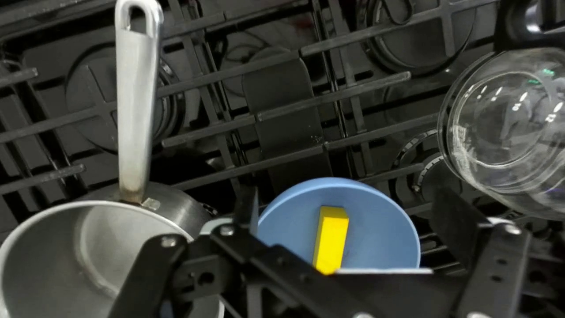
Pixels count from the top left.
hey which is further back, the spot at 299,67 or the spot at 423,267 The spot at 423,267.
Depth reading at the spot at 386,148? 36.1cm.
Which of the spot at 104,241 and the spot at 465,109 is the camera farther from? The spot at 104,241.
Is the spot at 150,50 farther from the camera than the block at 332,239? No.
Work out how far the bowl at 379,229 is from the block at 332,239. 5.2cm.
